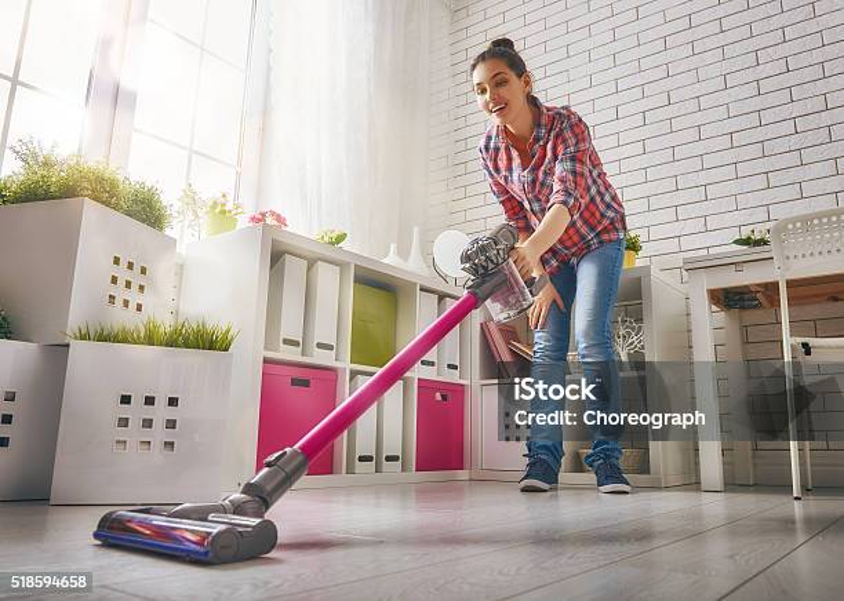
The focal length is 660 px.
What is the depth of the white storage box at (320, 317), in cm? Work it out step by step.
Edge pixels: (324, 261), (320, 360)
Actual size: about 33.7 cm
Size in the image = sqrt((324 - 320)^2 + (360 - 261)^2) = 99 px
Depth = focal length * actual size / size in the image = 660 * 33.7 / 99 = 224.7 cm
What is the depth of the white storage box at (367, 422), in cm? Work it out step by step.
Edge pixels: (362, 374), (361, 473)
Actual size: about 34.8 cm
Size in the image = sqrt((362 - 361)^2 + (473 - 374)^2) = 99 px
Depth = focal length * actual size / size in the image = 660 * 34.8 / 99 = 232.0 cm
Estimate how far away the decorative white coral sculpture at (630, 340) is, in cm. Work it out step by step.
Edge pixels: (624, 314), (626, 361)
Actual size: about 19.7 cm
Size in the image = sqrt((626 - 624)^2 + (361 - 314)^2) = 47 px
Depth = focal length * actual size / size in the image = 660 * 19.7 / 47 = 276.6 cm
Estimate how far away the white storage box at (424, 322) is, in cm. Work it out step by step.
Edge pixels: (428, 292), (427, 377)
Actual size: about 34.4 cm
Size in the image = sqrt((428 - 427)^2 + (377 - 292)^2) = 85 px
Depth = focal length * actual size / size in the image = 660 * 34.4 / 85 = 267.1 cm
